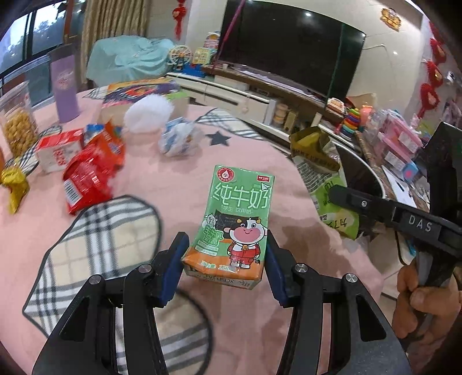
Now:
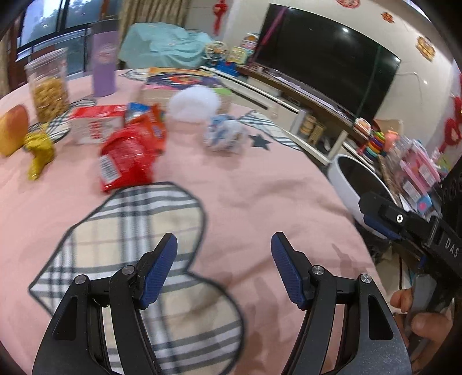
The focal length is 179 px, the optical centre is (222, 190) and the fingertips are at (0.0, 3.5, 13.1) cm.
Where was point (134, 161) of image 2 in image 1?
[91, 181]
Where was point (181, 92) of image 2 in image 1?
[135, 105]
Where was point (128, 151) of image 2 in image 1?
[85, 172]
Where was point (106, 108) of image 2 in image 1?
[66, 135]
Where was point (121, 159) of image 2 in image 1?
[80, 181]
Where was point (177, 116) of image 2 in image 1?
[133, 129]
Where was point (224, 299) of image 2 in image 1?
[187, 302]
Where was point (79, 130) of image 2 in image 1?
[46, 160]
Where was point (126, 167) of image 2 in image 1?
[85, 188]
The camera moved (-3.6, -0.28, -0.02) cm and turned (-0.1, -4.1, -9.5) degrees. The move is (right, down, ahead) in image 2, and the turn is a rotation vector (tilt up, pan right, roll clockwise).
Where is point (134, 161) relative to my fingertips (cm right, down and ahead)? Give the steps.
Match in image 1: (91, 181)
Lens distortion: too large to triangulate
Depth by eye: about 15.5 cm
Right of the camera: about -8.4 cm
Down from the camera: about -2.7 cm
From the fingertips = (right, down, depth) - fingertips = (-8.4, -2.7, 15.5) - (0.0, 3.5, 13.1) = (-8.4, -6.2, 2.4) cm
Is that point where the fingertips would close? no
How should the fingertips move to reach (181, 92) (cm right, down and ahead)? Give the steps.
Match in image 1: (135, 105)
Lens distortion: too large to triangulate
Depth by eye: about 24.2 cm
Right of the camera: about -6.3 cm
Down from the camera: about -15.1 cm
From the fingertips = (right, down, depth) - fingertips = (-6.3, -15.1, 24.2) - (0.0, 3.5, 13.1) = (-6.3, -18.6, 11.1) cm
Is that point where the fingertips would close? no
